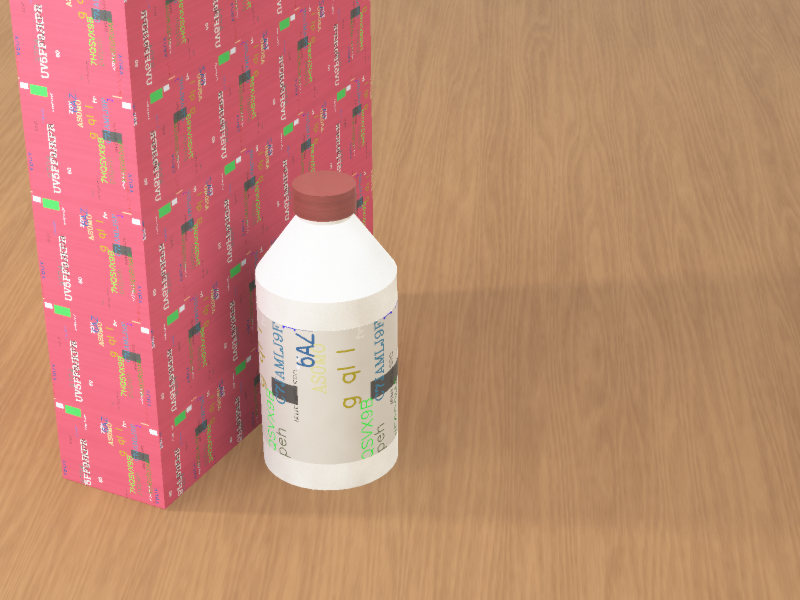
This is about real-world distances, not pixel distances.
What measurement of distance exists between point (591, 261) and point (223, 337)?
306 mm

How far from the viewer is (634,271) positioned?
105.0cm

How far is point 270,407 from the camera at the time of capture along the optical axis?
834 mm

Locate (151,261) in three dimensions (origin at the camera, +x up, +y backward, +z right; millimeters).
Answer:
(17, -767, -111)

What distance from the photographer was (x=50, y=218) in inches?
30.64

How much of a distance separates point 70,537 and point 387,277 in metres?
0.192

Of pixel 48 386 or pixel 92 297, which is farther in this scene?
pixel 48 386

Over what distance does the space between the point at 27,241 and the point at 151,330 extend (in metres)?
0.339

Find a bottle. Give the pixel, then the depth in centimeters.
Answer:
[328,342], 80.1 centimeters

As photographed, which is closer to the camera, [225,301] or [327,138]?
[225,301]

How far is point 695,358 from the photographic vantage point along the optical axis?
95.4cm

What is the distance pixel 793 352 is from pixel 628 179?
25.1 centimetres

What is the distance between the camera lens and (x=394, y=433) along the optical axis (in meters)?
0.851

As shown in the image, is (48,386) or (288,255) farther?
(48,386)

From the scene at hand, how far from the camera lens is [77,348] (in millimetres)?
805

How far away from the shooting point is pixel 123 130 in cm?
73.6

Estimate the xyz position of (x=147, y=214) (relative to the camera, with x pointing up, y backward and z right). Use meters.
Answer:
(0.038, -0.756, -0.111)

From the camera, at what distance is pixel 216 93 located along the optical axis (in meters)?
0.786
